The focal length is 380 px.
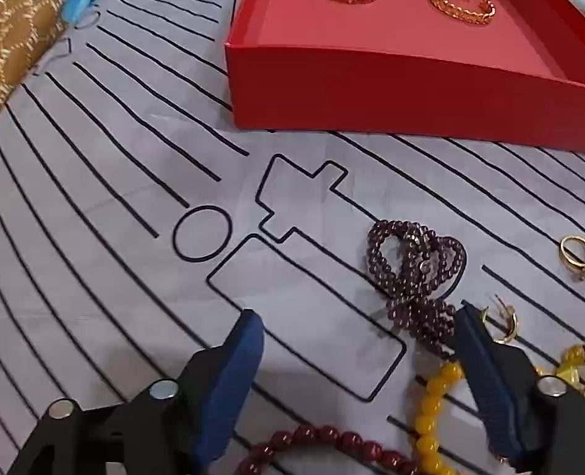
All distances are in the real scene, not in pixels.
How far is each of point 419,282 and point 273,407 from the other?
73mm

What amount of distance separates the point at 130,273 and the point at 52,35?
25.7cm

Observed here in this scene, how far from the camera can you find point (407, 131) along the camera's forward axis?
0.18m

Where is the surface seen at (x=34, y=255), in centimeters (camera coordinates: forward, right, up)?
(14.8, -12.1, -1.0)

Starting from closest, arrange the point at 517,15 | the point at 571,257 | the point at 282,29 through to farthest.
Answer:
the point at 571,257, the point at 282,29, the point at 517,15

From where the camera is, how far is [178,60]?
21.2 cm

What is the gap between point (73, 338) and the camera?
0.13m

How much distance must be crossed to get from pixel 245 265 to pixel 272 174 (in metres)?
0.04

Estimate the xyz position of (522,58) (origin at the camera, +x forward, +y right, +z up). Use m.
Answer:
(0.225, 0.169, 0.135)

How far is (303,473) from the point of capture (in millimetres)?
112

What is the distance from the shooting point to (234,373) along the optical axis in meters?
0.09

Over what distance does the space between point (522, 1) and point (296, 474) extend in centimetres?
40.0

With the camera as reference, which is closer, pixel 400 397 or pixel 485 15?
pixel 400 397

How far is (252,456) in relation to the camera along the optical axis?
0.11 meters

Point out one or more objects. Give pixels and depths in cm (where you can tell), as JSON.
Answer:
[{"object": "red tray", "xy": [418, 102], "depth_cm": 15.9}, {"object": "purple bead strand", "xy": [415, 273]}, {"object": "yellow bead bracelet", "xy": [449, 461]}, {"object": "gold ring", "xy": [579, 254]}]

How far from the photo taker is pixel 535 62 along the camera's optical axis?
22.4cm

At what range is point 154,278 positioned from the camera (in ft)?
0.48

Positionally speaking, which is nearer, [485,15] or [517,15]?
[485,15]
